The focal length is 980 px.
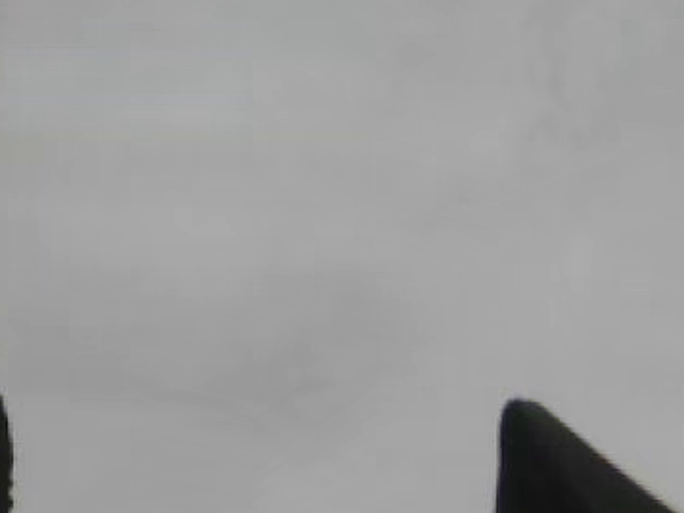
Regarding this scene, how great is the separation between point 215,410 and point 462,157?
143 millimetres

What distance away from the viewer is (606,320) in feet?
1.216

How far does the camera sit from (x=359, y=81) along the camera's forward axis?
41.2 cm

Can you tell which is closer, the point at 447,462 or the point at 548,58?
the point at 447,462

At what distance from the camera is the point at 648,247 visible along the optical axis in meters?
0.386

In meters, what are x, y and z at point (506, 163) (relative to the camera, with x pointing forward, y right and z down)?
(0.399, 0.066, -0.037)

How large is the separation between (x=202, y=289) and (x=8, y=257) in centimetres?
7.5

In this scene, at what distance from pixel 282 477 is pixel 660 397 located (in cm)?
13.5

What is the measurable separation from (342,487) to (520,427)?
0.228 meters

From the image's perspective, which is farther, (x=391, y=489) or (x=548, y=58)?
(x=548, y=58)

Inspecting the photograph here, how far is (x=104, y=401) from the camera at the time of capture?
34.2 cm

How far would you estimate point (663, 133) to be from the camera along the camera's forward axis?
41.1 centimetres

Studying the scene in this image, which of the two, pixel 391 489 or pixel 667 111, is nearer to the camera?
pixel 391 489

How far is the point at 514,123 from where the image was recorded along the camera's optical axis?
0.409 m

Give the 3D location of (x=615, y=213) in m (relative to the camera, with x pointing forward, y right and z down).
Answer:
(0.392, 0.105, -0.017)

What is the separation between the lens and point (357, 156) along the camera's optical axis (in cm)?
39.6

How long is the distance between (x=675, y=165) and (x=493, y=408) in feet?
0.428

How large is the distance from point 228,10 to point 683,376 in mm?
232

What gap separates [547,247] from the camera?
1.257ft

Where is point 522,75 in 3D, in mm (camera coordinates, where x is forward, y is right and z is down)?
(419, 75, -77)

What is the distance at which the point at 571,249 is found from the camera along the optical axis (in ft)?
1.258
